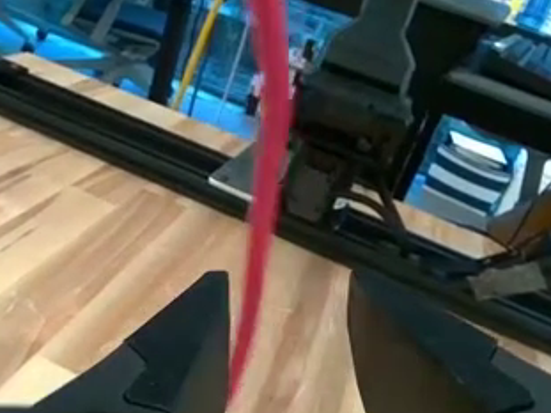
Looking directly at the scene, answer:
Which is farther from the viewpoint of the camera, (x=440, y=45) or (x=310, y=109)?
(x=440, y=45)

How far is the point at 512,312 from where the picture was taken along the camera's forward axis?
0.458 meters

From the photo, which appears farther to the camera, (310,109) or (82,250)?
(310,109)

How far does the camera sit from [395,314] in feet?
0.271

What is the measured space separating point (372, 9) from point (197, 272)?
0.234 meters

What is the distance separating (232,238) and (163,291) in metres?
0.100

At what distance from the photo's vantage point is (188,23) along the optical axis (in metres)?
2.117

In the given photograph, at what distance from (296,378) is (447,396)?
0.933 ft

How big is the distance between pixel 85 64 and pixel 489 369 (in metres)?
3.010

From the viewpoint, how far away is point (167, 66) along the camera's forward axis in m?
2.148

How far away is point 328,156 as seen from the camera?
1.497ft

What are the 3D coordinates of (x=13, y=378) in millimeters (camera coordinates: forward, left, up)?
(269, 128, -84)

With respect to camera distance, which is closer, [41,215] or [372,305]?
[372,305]

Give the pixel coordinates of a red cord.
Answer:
(259,236)

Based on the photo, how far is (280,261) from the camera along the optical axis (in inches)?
17.58

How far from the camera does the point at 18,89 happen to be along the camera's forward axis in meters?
0.543

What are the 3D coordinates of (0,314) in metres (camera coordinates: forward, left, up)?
(0.301, 0.150, -0.059)

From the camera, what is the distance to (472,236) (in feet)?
1.991
